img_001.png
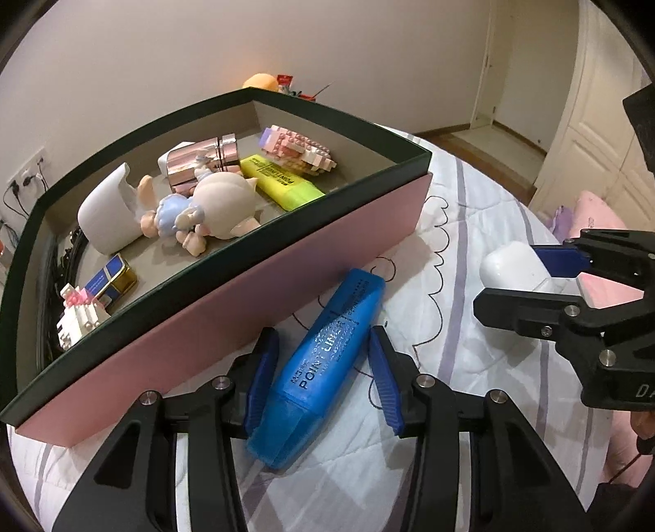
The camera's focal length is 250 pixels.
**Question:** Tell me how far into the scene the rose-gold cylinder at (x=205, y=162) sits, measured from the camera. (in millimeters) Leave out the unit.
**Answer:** 137

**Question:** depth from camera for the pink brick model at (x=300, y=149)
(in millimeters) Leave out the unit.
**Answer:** 155

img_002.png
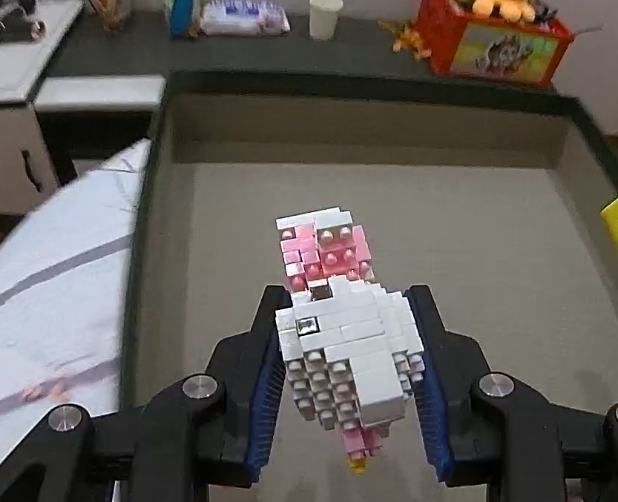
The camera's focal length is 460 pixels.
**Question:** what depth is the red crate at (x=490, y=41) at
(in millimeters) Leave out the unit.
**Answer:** 850

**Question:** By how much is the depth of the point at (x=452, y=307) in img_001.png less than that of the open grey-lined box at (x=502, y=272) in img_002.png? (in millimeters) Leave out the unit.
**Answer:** 124

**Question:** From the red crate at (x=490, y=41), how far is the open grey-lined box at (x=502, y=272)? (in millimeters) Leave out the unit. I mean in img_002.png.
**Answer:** 803

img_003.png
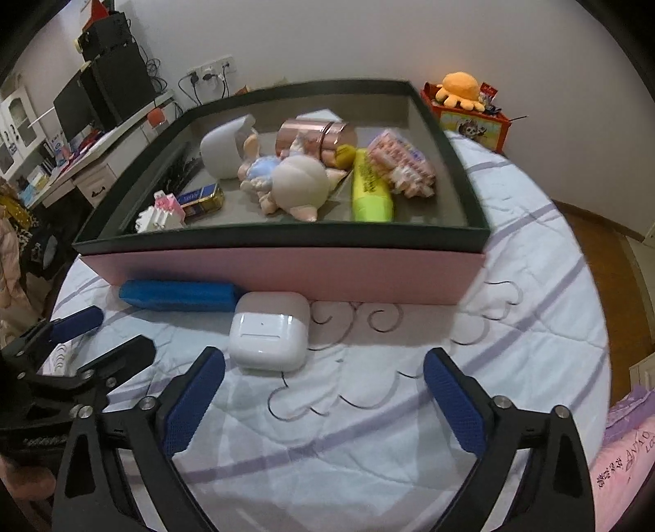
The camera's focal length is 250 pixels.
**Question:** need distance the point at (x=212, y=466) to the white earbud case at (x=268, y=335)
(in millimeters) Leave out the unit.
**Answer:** 81

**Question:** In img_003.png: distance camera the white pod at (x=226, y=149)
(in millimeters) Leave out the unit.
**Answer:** 182

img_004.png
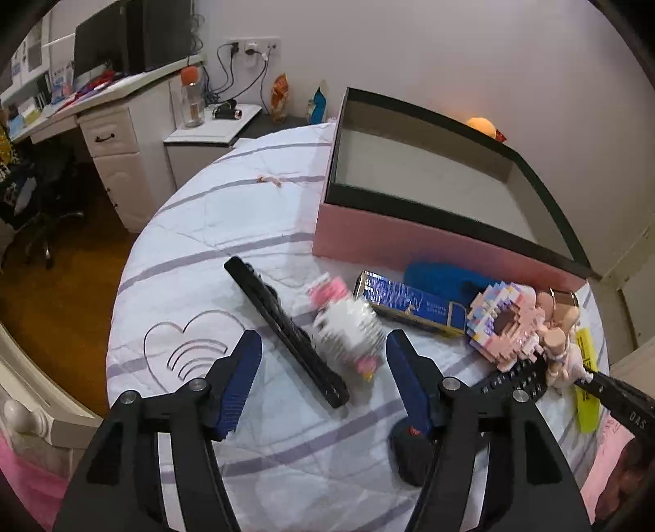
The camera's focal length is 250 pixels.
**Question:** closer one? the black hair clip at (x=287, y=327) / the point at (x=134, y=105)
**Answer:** black hair clip at (x=287, y=327)

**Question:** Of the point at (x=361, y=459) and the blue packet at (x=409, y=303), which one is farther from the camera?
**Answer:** blue packet at (x=409, y=303)

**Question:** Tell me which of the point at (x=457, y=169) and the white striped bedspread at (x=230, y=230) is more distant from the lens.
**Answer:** point at (x=457, y=169)

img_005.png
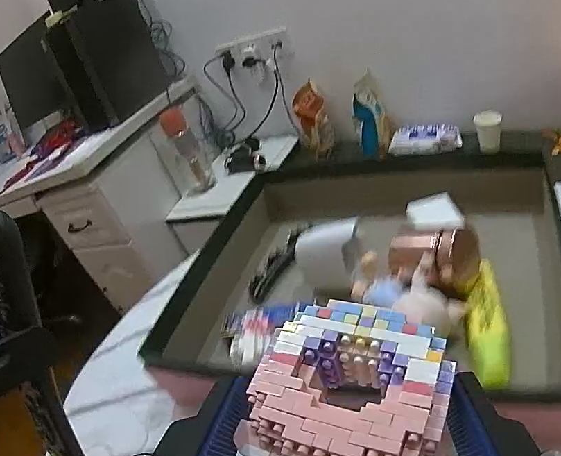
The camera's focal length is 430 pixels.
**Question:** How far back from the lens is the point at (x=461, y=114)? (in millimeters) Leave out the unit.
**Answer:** 1105

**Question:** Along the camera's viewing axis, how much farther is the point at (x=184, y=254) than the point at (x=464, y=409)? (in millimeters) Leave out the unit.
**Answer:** 1223

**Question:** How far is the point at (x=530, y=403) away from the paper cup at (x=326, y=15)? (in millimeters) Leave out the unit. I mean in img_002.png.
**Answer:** 974

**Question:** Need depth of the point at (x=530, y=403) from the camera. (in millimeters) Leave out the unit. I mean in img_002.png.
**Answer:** 74

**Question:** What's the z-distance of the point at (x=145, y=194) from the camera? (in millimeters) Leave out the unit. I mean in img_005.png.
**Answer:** 1180

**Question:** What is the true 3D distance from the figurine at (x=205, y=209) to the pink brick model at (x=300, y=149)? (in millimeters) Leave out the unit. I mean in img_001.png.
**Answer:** 74

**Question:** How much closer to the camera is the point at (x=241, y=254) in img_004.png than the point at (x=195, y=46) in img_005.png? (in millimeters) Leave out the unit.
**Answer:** 1136

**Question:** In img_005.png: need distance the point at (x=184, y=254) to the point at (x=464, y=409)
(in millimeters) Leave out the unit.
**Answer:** 1271

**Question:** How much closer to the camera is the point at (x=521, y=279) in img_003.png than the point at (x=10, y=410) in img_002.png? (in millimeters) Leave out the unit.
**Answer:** 45

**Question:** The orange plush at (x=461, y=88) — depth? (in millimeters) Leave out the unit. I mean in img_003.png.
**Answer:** 580

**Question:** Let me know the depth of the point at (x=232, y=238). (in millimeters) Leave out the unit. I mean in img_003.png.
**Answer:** 105

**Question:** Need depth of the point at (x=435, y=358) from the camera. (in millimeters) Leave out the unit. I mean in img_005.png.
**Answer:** 98

